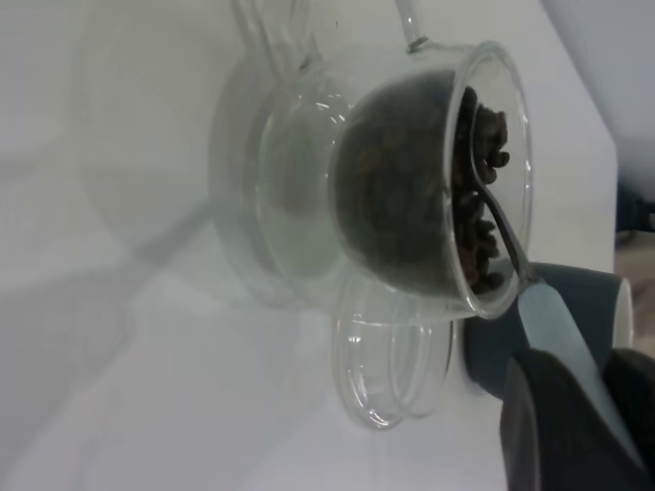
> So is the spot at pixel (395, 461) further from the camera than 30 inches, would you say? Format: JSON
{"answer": false}
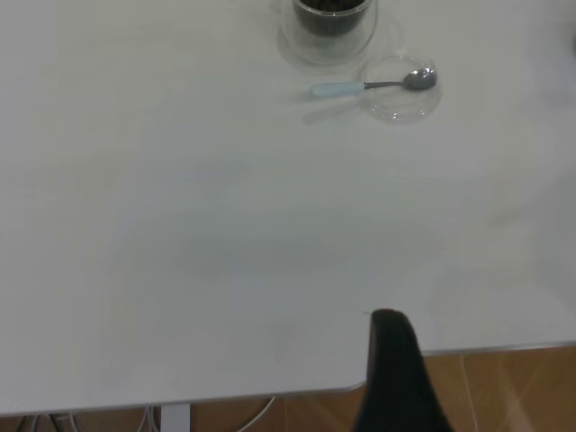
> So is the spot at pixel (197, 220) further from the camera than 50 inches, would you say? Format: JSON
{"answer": false}
